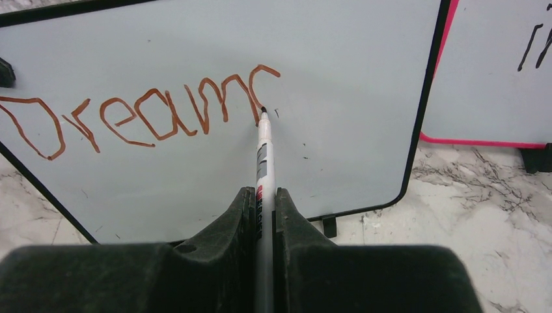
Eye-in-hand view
(1) The surface at (x=238, y=46) or the surface at (x=176, y=120), which one's closer?
a. the surface at (x=176, y=120)
b. the surface at (x=238, y=46)
Solution: b.
(2) Let me know whether the surface at (x=216, y=73) is farther from the camera than 7.4 cm.
a. No
b. Yes
Solution: b.
(3) Compared with the surface at (x=131, y=105), is the surface at (x=450, y=26) farther from the camera?
a. No
b. Yes
Solution: b.
(4) Estimate the true distance between the surface at (x=450, y=26) and the surface at (x=176, y=120).
a. 36.3 cm
b. 23.5 cm
c. 56.3 cm
Solution: b.
(5) How much distance separates the camera from the surface at (x=44, y=165)?
a. 9.6 cm
b. 2.2 cm
c. 4.5 cm
d. 20.2 cm
Solution: d.
(6) Estimate the distance between the camera and the surface at (x=372, y=167).
a. 47.5 cm
b. 24.0 cm
c. 93.9 cm
Solution: b.
(7) Roughly how far is the surface at (x=372, y=167) from the surface at (x=131, y=105) in the actual scene?
a. 39.7 cm
b. 9.1 cm
c. 19.0 cm
Solution: c.
(8) The surface at (x=44, y=165) to the surface at (x=238, y=46), how far?
a. 16.6 cm
b. 77.8 cm
c. 36.0 cm
Solution: a.
